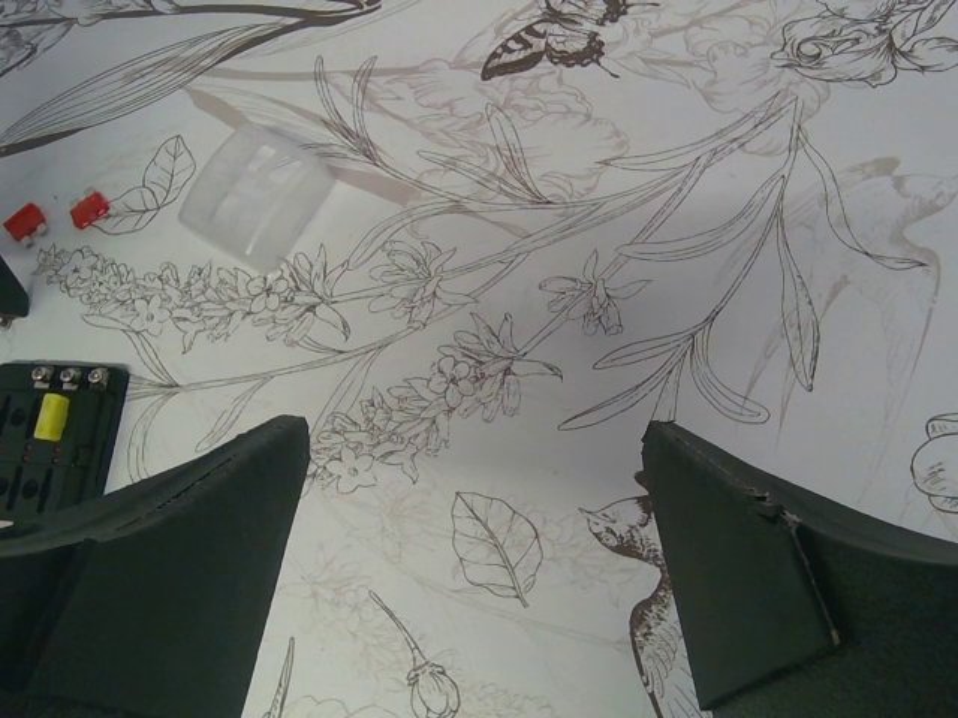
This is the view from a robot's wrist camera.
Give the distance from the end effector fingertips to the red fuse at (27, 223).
29.9 cm.
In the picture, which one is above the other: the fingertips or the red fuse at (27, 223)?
The red fuse at (27, 223).
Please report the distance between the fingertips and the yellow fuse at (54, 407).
20.2 cm.
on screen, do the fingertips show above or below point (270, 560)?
Above.
